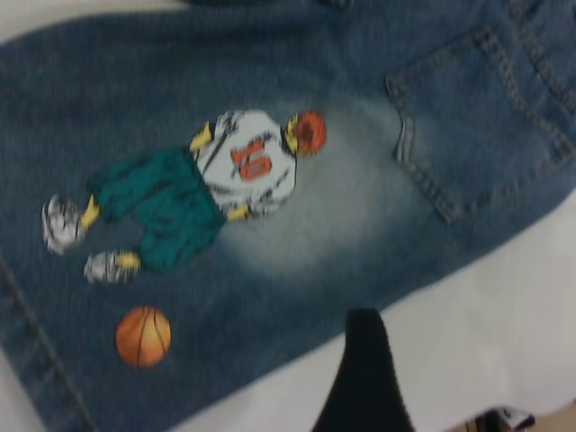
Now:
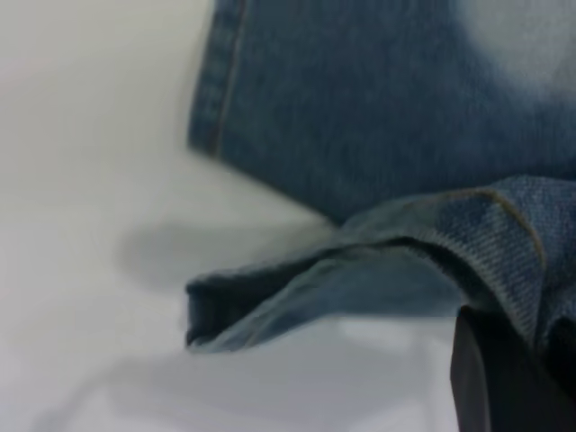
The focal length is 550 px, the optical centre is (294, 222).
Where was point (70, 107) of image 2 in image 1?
out of view
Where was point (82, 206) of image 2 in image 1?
out of view
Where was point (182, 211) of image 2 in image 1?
out of view
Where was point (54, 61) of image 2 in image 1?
out of view
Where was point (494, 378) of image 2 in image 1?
on the gripper
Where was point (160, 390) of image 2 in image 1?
out of view
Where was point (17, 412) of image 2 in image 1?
out of view
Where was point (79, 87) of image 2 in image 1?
out of view
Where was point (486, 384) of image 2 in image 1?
on the gripper
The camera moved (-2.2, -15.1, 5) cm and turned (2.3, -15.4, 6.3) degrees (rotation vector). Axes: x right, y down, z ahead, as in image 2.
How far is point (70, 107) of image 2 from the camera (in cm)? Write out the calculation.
Match in image 1: out of view, so can't triangulate
Estimated depth ≈ 25.0 cm
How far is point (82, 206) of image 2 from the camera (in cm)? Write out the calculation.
Match in image 1: out of view, so can't triangulate
Estimated depth ≈ 24.0 cm
